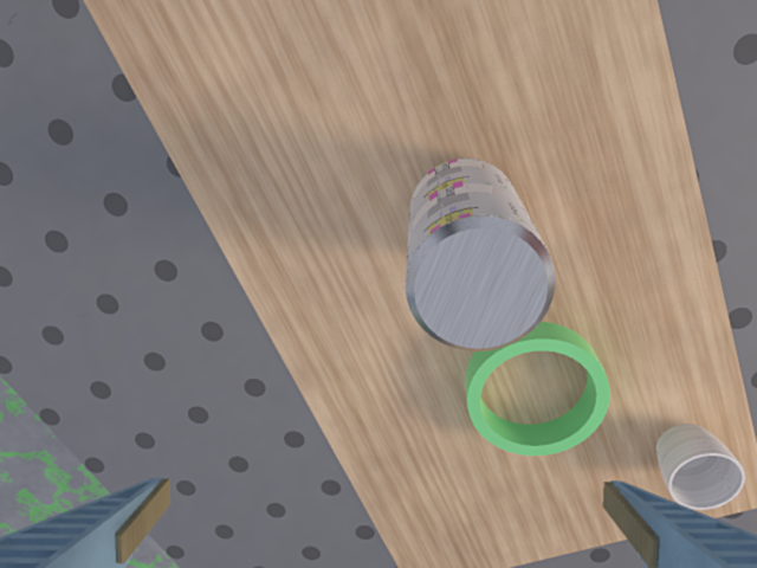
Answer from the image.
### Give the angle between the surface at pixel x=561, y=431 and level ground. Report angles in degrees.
90°

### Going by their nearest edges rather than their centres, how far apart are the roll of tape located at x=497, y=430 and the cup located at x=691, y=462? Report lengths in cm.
5.4 cm

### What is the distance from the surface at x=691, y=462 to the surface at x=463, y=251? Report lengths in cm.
29.9 cm

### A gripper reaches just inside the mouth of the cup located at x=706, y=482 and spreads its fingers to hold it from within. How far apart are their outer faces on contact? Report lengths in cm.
4.5 cm

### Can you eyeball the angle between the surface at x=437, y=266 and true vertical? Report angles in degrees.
90°

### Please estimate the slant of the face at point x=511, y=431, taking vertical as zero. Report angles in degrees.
0°

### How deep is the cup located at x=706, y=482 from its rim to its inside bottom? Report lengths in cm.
3.4 cm

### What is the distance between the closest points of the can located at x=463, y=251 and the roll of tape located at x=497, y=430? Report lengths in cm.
5.6 cm

